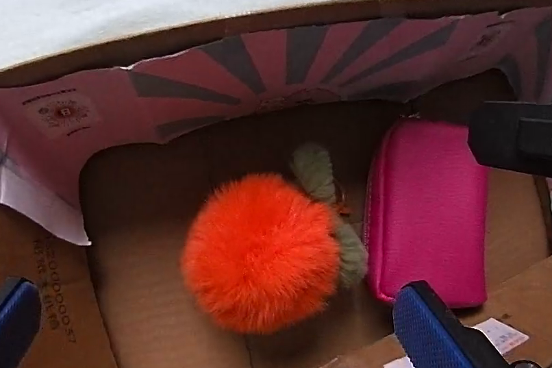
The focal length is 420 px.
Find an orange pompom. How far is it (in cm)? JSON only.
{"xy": [260, 254], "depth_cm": 17.6}
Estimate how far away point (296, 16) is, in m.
0.14
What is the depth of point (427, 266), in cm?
18.5
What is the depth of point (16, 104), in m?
0.16
